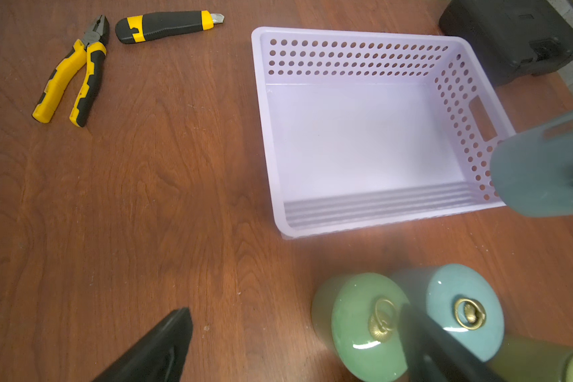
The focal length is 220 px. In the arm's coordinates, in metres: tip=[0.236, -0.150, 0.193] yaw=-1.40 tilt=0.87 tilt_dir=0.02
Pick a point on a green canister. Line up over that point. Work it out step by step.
Green canister: pixel (365, 324)
Where the gripper would land: (269, 294)
Gap right in the image ≈ 0.074 m
Gap up in the image ≈ -0.018 m
Image right, in the arm's axes = (cos(yaw), sin(yaw)) = (cos(-1.40), sin(-1.40)) = (0.170, -0.985)
Image up, in the arm's axes = (-sin(yaw), cos(yaw)) = (0.985, 0.170)
Move = gap right · image right + gap up · image up = 0.074 · (0.170, -0.985) + (-0.018) · (0.985, 0.170) = (-0.005, -0.076) m
New position = tip + move = (0.236, -0.150) + (-0.005, -0.076) = (0.231, -0.226) m
Length of the move = √((-0.005)² + (-0.076)²) = 0.076 m
Lined up to begin with (within 0.02 m)? 0.076 ≥ 0.02, so no
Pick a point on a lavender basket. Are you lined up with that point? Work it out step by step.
Lavender basket: pixel (363, 137)
Where the gripper would land: (269, 294)
Gap right in the image ≈ 0.138 m
Gap up in the image ≈ 0.213 m
Image right, in the arm's axes = (cos(yaw), sin(yaw)) = (cos(-1.40), sin(-1.40)) = (0.170, -0.985)
Image up, in the arm's axes = (-sin(yaw), cos(yaw)) = (0.985, 0.170)
Move = gap right · image right + gap up · image up = 0.138 · (0.170, -0.985) + 0.213 · (0.985, 0.170) = (0.233, -0.100) m
New position = tip + move = (0.236, -0.150) + (0.233, -0.100) = (0.469, -0.250) m
Length of the move = √(0.233² + (-0.100)²) = 0.254 m
Lined up (within 0.02 m)? 0.254 ≥ 0.02, so no
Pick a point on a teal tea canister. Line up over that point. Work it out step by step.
Teal tea canister: pixel (543, 168)
Where the gripper would land: (269, 294)
Gap right in the image ≈ 0.190 m
Gap up in the image ≈ 0.086 m
Image right, in the arm's axes = (cos(yaw), sin(yaw)) = (cos(-1.40), sin(-1.40)) = (0.170, -0.985)
Image up, in the arm's axes = (-sin(yaw), cos(yaw)) = (0.985, 0.170)
Move = gap right · image right + gap up · image up = 0.190 · (0.170, -0.985) + 0.086 · (0.985, 0.170) = (0.117, -0.173) m
New position = tip + move = (0.236, -0.150) + (0.117, -0.173) = (0.353, -0.323) m
Length of the move = √(0.117² + (-0.173)²) = 0.209 m
Lined up to begin with (within 0.02 m)? 0.209 ≥ 0.02, so no
